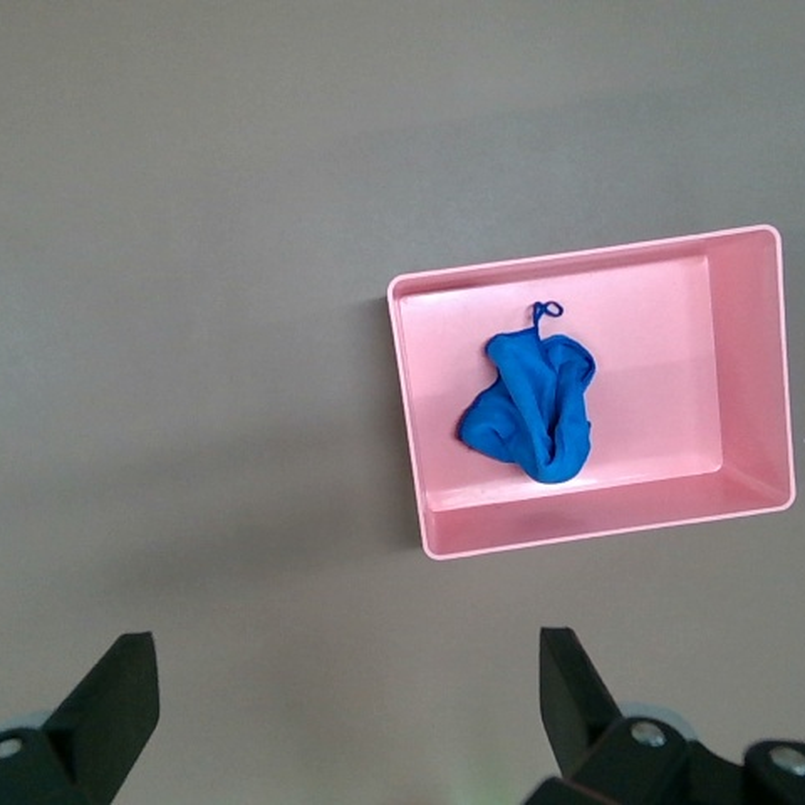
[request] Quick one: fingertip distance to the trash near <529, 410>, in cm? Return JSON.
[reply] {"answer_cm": 43.2}
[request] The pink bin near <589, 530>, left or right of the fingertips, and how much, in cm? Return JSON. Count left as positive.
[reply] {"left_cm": -18.8}
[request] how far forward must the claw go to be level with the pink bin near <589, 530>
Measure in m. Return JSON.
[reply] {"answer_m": 0.395}
